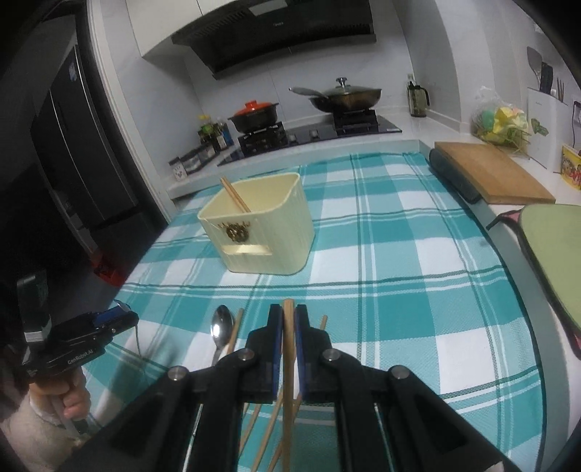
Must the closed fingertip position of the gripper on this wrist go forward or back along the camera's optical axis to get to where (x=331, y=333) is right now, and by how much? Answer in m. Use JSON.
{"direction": "forward", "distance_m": 0.135}

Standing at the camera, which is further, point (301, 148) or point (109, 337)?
point (301, 148)

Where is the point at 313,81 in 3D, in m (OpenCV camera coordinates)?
(0.142, -0.903, 0.929)

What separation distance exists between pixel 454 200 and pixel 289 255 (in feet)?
1.26

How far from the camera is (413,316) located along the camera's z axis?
241 millimetres

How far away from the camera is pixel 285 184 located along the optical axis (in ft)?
1.27

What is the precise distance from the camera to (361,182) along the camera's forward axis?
0.53 m

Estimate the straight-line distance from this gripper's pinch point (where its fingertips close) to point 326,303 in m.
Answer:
0.18

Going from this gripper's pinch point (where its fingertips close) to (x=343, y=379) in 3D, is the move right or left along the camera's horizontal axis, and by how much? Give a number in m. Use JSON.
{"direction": "right", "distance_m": 0.018}

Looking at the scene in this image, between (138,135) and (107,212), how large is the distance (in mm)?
588

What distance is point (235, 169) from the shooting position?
2.491 feet

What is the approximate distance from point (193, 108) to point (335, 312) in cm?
131.6

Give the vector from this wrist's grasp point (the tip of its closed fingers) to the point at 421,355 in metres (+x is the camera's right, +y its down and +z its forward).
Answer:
(0.152, 0.083, 0.070)

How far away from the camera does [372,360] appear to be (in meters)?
0.22

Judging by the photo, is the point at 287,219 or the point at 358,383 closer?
the point at 358,383

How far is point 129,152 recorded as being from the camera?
0.68 m

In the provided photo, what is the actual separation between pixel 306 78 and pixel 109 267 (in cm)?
200.7

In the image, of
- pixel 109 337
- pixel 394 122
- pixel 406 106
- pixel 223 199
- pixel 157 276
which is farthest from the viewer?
pixel 406 106

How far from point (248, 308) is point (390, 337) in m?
0.21

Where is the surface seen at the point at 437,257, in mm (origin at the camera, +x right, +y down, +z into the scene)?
(234, 11, 291)

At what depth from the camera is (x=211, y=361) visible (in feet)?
0.89

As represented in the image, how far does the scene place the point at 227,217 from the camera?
31.3cm

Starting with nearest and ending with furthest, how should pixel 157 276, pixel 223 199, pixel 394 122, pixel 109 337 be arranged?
pixel 109 337 → pixel 223 199 → pixel 157 276 → pixel 394 122

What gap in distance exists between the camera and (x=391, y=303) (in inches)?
10.50

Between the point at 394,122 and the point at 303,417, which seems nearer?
the point at 303,417

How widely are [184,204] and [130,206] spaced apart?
326 mm

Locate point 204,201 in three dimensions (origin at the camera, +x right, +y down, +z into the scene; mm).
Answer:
(-290, -175, 740)
